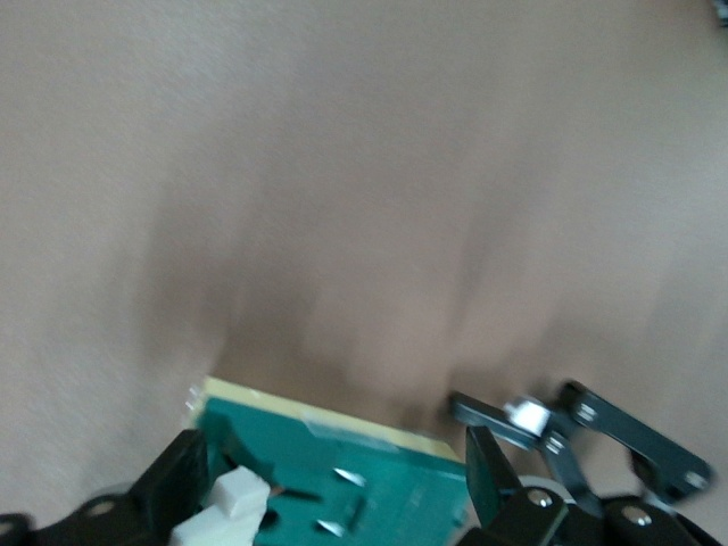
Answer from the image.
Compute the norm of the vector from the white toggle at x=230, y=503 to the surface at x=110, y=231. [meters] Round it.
0.10 meters
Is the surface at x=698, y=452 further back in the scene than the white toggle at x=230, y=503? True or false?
True
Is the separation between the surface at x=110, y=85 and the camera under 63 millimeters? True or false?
False
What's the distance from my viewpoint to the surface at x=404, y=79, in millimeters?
173 millimeters
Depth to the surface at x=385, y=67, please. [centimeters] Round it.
17 centimeters
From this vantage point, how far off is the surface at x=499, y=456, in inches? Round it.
5 inches
